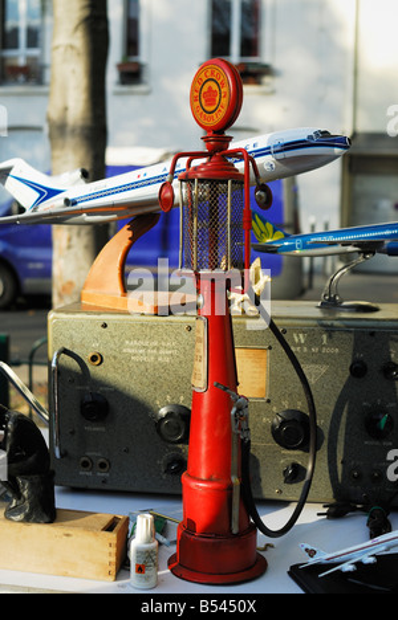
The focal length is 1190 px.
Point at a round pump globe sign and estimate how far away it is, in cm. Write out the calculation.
Pixel: (216, 96)
Endpoints: (214, 131), (219, 58)
Size in the image = √((219 − 214)² + (131 − 58)²) = 73 px
True size ≈ 6.8 cm
Depth = focal length × true size ÷ size in the image = 1190 × 6.8 ÷ 73 = 110.8 cm
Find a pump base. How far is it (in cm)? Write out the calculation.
Pixel: (218, 558)
Endpoints: (170, 558), (265, 561)
Size in the image = √((265 − 170)² + (561 − 558)²) = 95 px
True size ≈ 8.8 cm
Depth = focal length × true size ÷ size in the image = 1190 × 8.8 ÷ 95 = 110.2 cm
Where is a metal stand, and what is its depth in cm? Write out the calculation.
Pixel: (333, 290)
Endpoints: (337, 309), (364, 252)
Size in the image = √((364 − 337)² + (309 − 252)²) = 63 px
True size ≈ 6.9 cm
Depth = focal length × true size ÷ size in the image = 1190 × 6.9 ÷ 63 = 130.3 cm
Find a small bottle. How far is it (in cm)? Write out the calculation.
Pixel: (143, 554)
Endpoints: (143, 588), (145, 514)
Size in the image = √((145 − 143)² + (588 − 514)²) = 74 px
True size ≈ 6.7 cm
Depth = focal length × true size ÷ size in the image = 1190 × 6.7 ÷ 74 = 107.7 cm
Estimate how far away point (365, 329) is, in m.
1.23
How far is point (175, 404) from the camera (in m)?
1.26
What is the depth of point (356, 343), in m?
1.23
